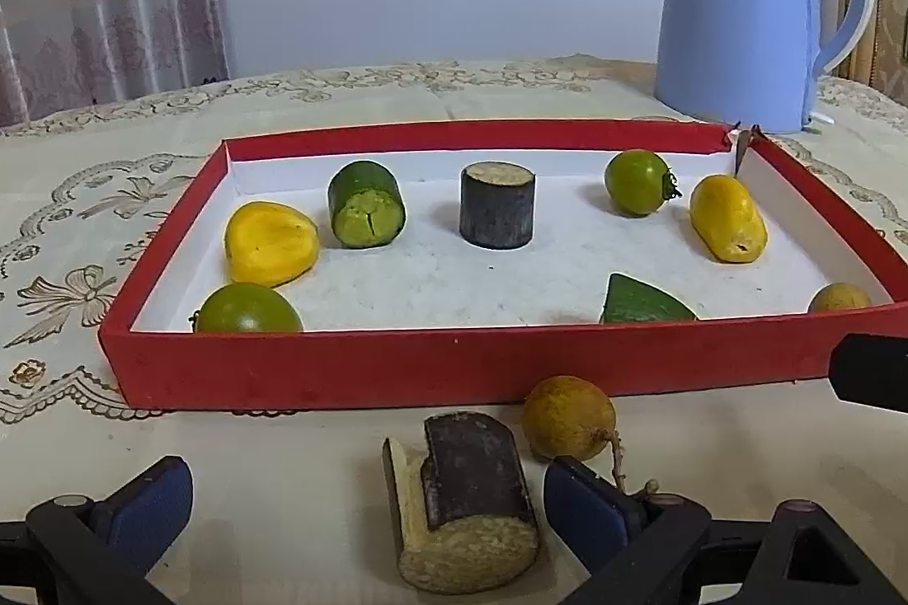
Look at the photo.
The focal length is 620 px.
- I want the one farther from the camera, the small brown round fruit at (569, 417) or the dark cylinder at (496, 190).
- The dark cylinder
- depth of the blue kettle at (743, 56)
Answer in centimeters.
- About 40.6 cm
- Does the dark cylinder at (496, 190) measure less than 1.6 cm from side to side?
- No
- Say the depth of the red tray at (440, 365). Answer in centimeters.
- About 18.3 cm
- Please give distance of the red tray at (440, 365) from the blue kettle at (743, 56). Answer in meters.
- About 0.428 m
